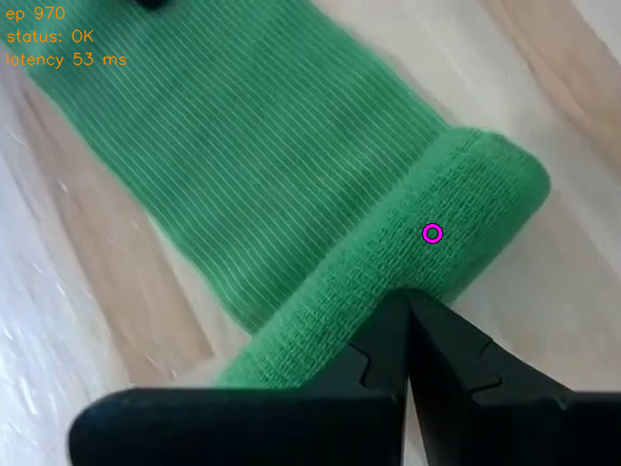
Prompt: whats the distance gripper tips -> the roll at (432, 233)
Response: roughly 2.1 centimeters

